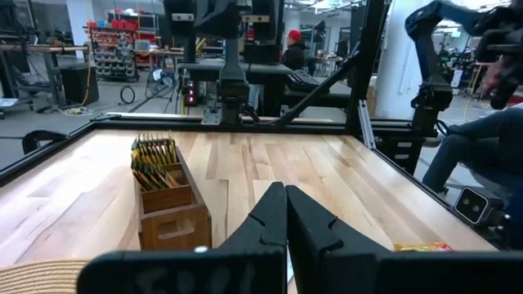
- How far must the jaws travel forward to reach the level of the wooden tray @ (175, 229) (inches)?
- 6.7 inches
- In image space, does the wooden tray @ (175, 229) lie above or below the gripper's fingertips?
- below
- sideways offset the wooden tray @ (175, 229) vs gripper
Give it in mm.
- 118 millimeters to the left
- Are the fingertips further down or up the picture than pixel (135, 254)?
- up
